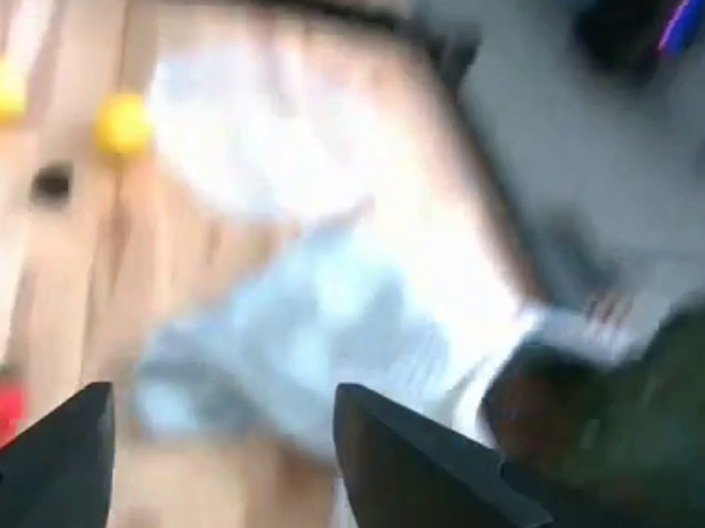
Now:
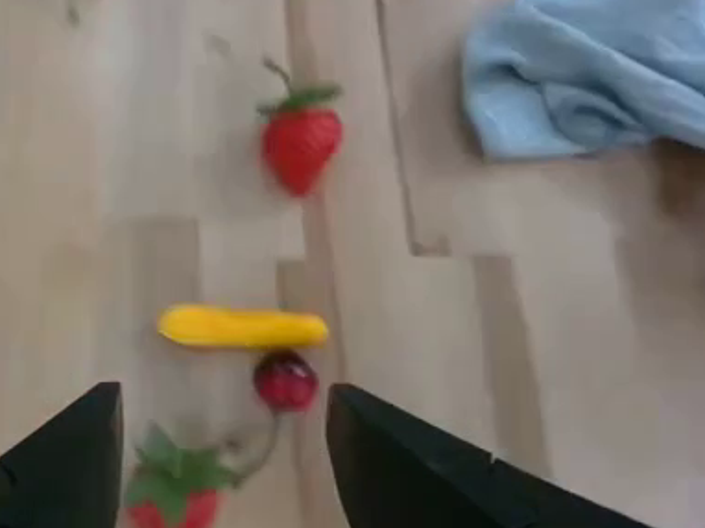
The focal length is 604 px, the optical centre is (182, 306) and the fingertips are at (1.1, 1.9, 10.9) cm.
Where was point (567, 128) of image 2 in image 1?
[208, 416]
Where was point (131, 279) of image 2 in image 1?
out of view
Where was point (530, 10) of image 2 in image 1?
[184, 328]
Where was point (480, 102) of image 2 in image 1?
[146, 390]
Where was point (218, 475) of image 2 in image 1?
out of view
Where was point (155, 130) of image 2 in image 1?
out of view
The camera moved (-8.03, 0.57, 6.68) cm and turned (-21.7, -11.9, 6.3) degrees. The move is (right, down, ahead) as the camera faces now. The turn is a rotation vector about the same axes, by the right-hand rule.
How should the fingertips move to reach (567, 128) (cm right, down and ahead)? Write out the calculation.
Match in image 1: (208, 416)
Lens distortion: small
Without the rotation = (208, 416) rotated by (21.7, 11.9, -6.3) degrees = (338, 173)
Shift in x = 338 - 567 = -229 px
Pixels from centre = 338 - 182 = 156 px
Depth = (focal length * move right - pixels from centre * move ahead) / shift = (604 * (-8.03) - 156 * 6.68) / (-229) = (-4850.12 - 1042.08) / (-229) = -5892.2 / (-229) = 25.7 cm
Right of the camera ≈ 16.6 cm
Down from the camera ≈ -7.7 cm
Offset = (right, down, depth) - fingertips = (16.6, -7.7, 25.7) - (1.1, 1.9, 10.9) = (15.5, -9.6, 14.8) cm
Between the fingers? no
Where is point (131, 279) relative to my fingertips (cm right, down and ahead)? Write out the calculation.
Match in image 1: out of view, so can't triangulate
Estimated depth ≈ 24.4 cm
Right of the camera = (x - centre x) * depth / focal length = (131 - 182) * 24.4 / 604 = -2.1 cm
Down from the camera = (y - centre y) * depth / focal length = (279 - 306) * 24.4 / 604 = -1.1 cm
Offset = (right, down, depth) - fingertips = (-2.1, -1.1, 24.4) - (1.1, 1.9, 10.9) = (-3.2, -3.0, 13.5) cm
Between the fingers? no
